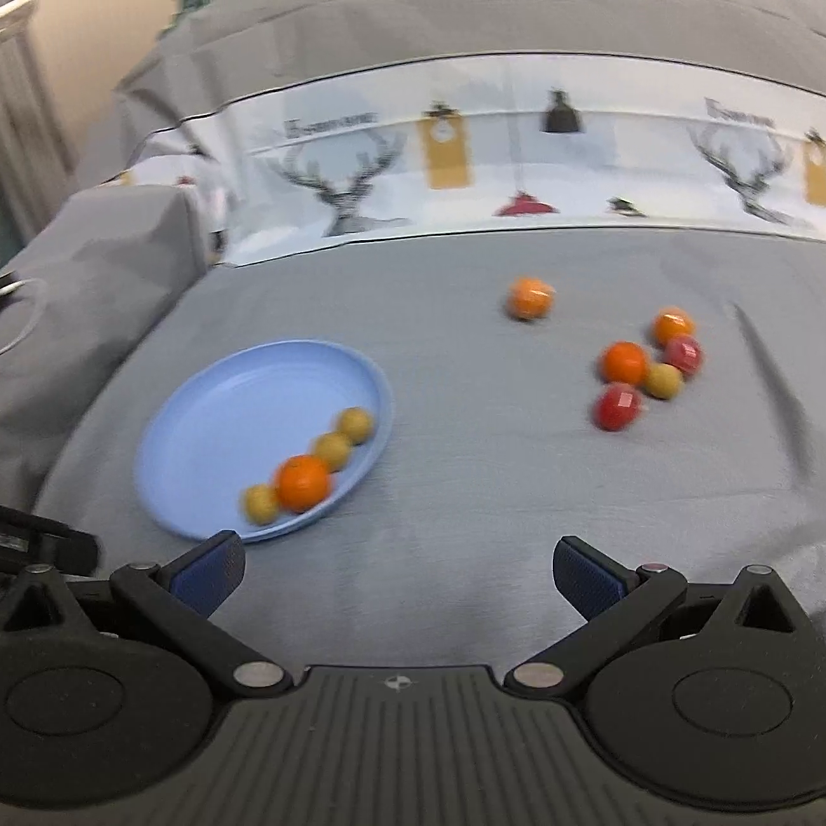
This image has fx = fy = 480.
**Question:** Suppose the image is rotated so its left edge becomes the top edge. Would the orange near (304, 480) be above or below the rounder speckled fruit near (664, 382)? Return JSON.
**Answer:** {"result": "above"}

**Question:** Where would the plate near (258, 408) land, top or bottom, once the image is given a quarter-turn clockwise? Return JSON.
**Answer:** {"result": "top"}

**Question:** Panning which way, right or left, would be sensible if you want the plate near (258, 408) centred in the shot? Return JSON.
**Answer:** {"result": "left"}

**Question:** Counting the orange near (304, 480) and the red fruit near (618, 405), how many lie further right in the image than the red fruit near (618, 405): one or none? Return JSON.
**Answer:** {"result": "none"}

